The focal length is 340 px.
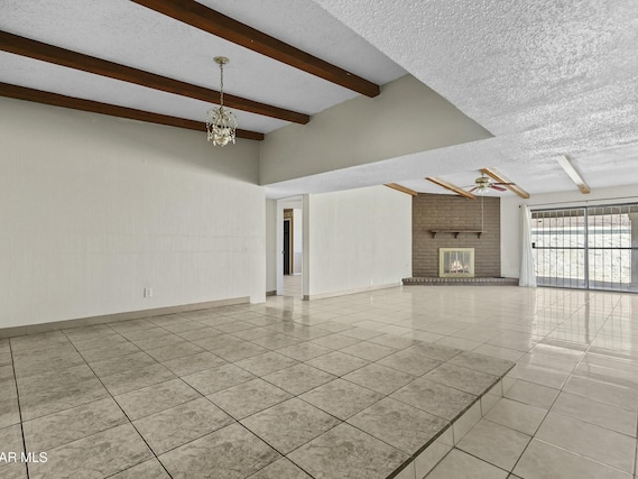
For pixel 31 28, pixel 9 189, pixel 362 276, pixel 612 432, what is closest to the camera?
pixel 612 432

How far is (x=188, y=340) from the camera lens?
12.5 ft

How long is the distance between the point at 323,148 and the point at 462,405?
3672 mm

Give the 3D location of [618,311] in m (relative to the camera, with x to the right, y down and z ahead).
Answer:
(5.18, 1.24, 5.70)

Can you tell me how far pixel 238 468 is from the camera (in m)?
1.65

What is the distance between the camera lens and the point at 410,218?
32.7 ft

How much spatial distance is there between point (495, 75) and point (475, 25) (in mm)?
615

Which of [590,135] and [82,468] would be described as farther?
[590,135]

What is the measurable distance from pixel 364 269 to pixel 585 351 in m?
5.09

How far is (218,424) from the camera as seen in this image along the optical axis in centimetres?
205

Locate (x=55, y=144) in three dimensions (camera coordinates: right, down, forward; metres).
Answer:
(-3.27, -1.18, 4.30)

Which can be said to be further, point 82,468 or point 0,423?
point 0,423

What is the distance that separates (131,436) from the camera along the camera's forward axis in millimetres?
1933

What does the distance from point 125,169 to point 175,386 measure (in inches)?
135

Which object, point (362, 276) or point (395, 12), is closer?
point (395, 12)

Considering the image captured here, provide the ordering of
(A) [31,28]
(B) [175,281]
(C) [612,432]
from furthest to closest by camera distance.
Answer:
1. (B) [175,281]
2. (A) [31,28]
3. (C) [612,432]

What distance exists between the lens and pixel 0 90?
12.5 ft

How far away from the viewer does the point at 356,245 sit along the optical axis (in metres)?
8.06

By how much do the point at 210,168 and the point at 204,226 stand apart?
95cm

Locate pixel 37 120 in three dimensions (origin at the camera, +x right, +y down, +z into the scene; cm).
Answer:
(-341, -144, 422)

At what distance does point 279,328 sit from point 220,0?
3.45 meters

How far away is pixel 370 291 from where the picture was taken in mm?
8302

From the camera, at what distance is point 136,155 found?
491 cm
